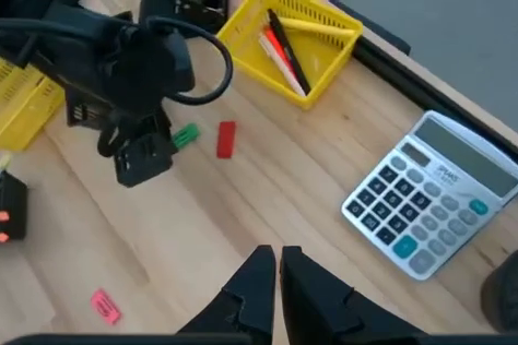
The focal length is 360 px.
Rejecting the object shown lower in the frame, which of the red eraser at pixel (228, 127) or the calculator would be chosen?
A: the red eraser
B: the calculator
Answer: A
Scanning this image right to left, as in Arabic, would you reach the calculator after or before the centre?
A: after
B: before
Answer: B
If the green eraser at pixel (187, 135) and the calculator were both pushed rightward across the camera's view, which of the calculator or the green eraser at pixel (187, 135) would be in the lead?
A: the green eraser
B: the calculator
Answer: B
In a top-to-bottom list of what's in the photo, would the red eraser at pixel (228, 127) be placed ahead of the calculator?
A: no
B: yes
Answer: B
